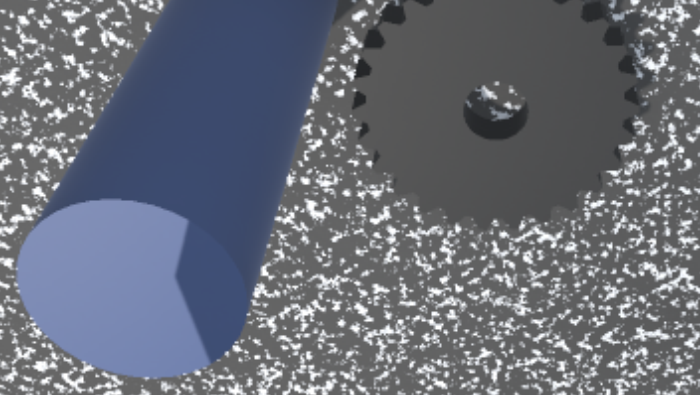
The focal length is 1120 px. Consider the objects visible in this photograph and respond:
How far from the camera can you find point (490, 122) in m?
0.199

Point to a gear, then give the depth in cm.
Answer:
(478, 50), 18.5 cm

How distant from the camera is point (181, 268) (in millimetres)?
120

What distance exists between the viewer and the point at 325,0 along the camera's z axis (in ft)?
0.587

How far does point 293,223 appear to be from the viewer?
217 millimetres

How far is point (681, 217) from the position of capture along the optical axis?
0.676 ft

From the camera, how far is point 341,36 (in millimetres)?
195

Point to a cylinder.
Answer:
[185, 163]
